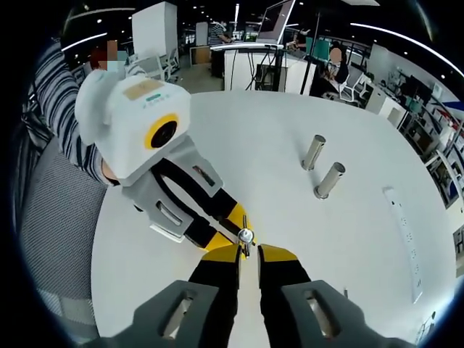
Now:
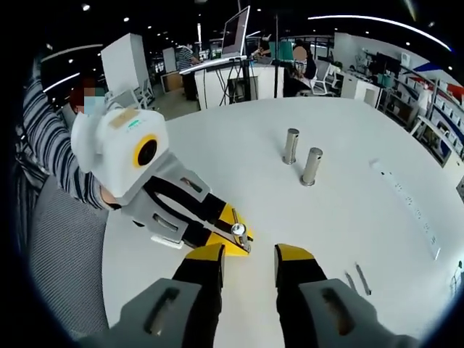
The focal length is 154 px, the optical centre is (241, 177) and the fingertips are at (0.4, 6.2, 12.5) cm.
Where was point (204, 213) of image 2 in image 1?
[212, 208]
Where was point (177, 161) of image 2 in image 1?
[194, 147]
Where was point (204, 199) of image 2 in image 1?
[215, 194]
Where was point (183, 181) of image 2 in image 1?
[195, 170]
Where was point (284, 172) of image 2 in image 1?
[300, 178]
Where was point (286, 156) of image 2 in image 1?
[305, 160]
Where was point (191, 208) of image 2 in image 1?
[199, 201]
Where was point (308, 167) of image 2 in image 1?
[326, 180]
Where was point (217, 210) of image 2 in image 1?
[227, 209]
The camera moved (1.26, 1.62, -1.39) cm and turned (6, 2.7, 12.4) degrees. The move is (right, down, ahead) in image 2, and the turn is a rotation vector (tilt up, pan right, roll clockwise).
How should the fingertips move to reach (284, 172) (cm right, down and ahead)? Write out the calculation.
Match in image 1: (300, 178)
Lens distortion: small
With the camera's turn undone = (300, 178) rotated by (-6, -2.7, -12.4) degrees = (293, 182)
Shift in y = 182 - 172 = 10 px
Pixels from centre = 182 - 177 = 5 px
Depth = (focal length · move down - pixels from centre · move ahead) / shift = (154 · 1.62 - 5 · (-1.39)) / 10 = (249.48 - (-6.95)) / 10 = 256.43 / 10 = 25.6 cm
Right of the camera ≈ 7.3 cm
Down from the camera ≈ -1.0 cm
From the fingertips = (right, down, depth) - fingertips = (7.3, -1.0, 25.6) - (0.4, 6.2, 12.5) = (6.9, -7.2, 13.1) cm
Would closing now pinch that exact spot? no
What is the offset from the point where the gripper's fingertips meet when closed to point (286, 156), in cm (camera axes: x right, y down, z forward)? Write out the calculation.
Match in image 1: (305, 160)
Lens distortion: small
With the camera's turn undone = (305, 160) rotated by (-6, -2.7, -12.4) degrees = (293, 164)
Shift in y = 164 - 156 = 8 px, too small to triangulate
Estimated depth ≈ 26.8 cm
Right of the camera ≈ 8.0 cm
Down from the camera ≈ -3.9 cm
From the fingertips = (right, down, depth) - fingertips = (8.0, -3.9, 26.8) - (0.4, 6.2, 12.5) = (7.6, -10.1, 14.3) cm
Would closing now pinch that exact spot? no
